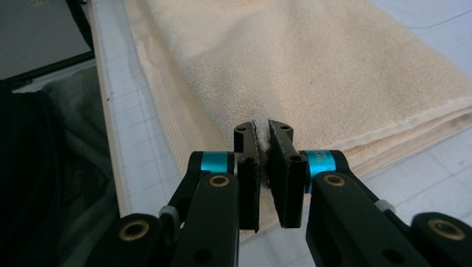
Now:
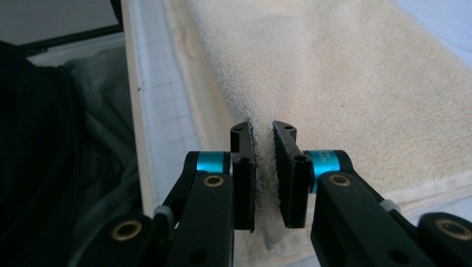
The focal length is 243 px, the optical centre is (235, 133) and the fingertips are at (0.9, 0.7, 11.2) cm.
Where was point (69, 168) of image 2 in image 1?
[51, 185]
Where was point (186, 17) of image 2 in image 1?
[148, 27]
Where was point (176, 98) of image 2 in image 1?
[143, 103]
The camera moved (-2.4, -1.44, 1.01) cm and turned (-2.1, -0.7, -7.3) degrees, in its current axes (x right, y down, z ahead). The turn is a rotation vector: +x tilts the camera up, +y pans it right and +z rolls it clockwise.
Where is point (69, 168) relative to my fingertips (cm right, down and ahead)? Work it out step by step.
Match in image 1: (51, 185)
Lens distortion: small
Without the rotation = (51, 185) rotated by (2.1, 0.7, 7.3) degrees = (52, 152)
Disparity in x = 52 - 69 = -17 px
Pixels from centre = 52 - 235 = -183 px
Depth = (focal length × move right - pixels from centre × move ahead) / disparity = (243 × (-2.4) - (-183) × 1.01) / (-17) = (-583.2 - (-184.83)) / (-17) = -398.37 / (-17) = 23.4 cm
Right of the camera ≈ -16.2 cm
Down from the camera ≈ 3.5 cm
Offset = (right, down, depth) - fingertips = (-16.2, 3.5, 23.4) - (0.9, 0.7, 11.2) = (-17.1, 2.8, 12.2) cm
Would the fingertips close on that exact spot? no
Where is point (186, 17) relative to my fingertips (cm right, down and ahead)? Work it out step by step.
Match in image 1: (148, 27)
Lens distortion: small
Without the rotation = (148, 27) rotated by (2.1, 0.7, 7.3) degrees = (165, 6)
Disparity in x = 165 - 186 = -21 px
Pixels from centre = 165 - 235 = -70 px
Depth = (focal length × move right - pixels from centre × move ahead) / disparity = (243 × (-2.4) - (-70) × 1.01) / (-21) = (-583.2 - (-70.7)) / (-21) = -512.5 / (-21) = 24.4 cm
Right of the camera = (x - centre x) × depth / focal length = (186 - 235) × 24.4 / 243 = -4.9 cm
Down from the camera = (y - centre y) × depth / focal length = (17 - 133) × 24.4 / 243 = -11.6 cm
Offset = (right, down, depth) - fingertips = (-4.9, -11.6, 24.4) - (0.9, 0.7, 11.2) = (-5.8, -12.3, 13.2) cm
Would the fingertips close on that exact spot? no
